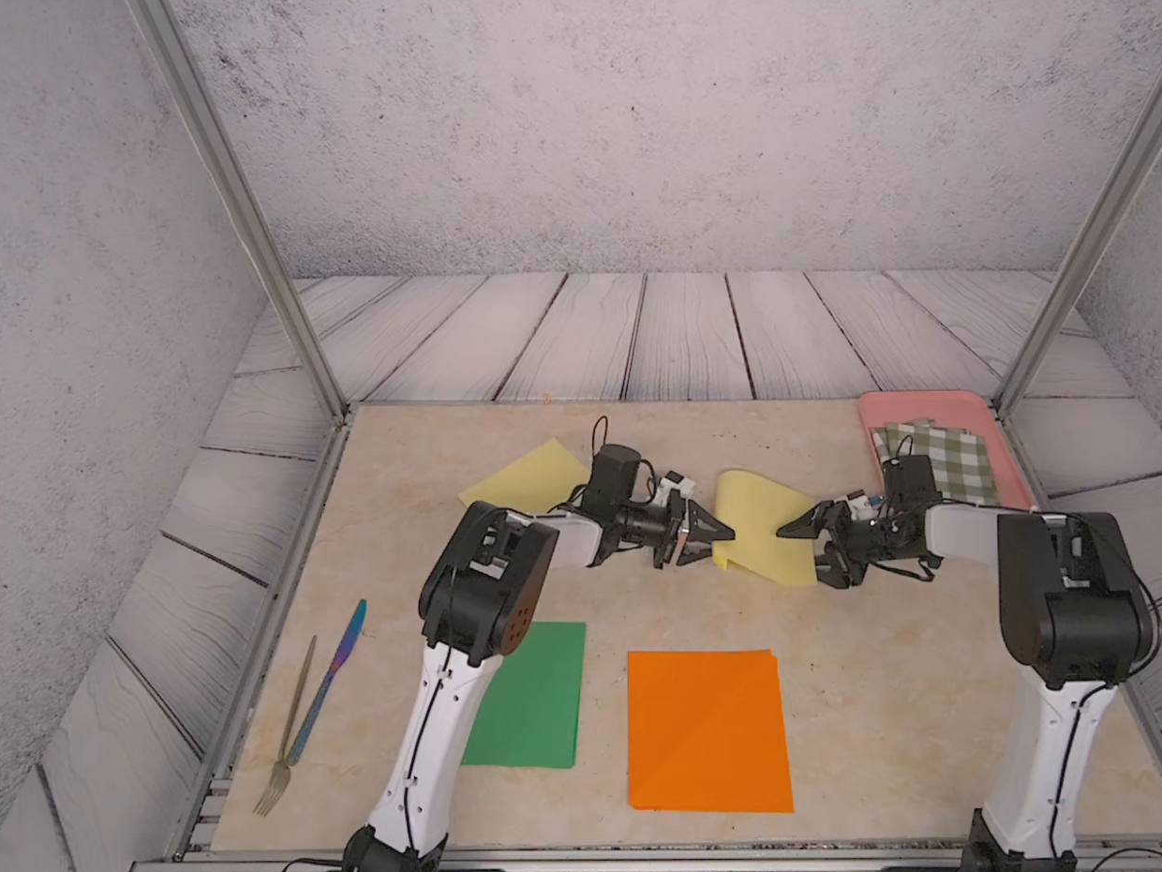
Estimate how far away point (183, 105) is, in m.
0.856
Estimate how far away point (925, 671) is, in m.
0.929
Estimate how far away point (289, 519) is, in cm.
112.4
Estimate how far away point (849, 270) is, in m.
1.080
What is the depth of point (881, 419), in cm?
119.9
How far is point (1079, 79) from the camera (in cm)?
87.4
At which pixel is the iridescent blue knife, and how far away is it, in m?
(349, 642), 0.949 m
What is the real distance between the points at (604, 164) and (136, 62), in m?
0.545
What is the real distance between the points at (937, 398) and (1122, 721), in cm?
57.0
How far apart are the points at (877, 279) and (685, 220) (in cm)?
31.9
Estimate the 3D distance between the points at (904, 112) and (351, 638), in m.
0.996
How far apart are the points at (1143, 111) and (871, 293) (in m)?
0.391
